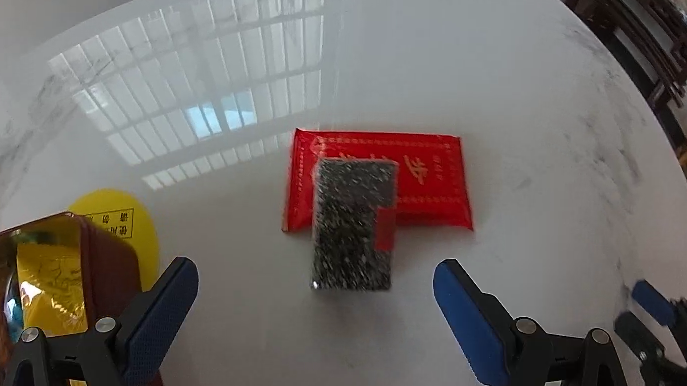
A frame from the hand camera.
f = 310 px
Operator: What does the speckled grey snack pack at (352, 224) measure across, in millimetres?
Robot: 35 mm
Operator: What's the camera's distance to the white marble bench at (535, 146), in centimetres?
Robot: 19.2 cm
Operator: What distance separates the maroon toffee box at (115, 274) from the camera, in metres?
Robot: 0.118 m
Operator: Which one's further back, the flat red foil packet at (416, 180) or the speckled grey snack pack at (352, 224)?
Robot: the flat red foil packet
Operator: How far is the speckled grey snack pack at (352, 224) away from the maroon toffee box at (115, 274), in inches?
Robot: 4.5 in
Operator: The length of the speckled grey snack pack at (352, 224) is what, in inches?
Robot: 2.2 in
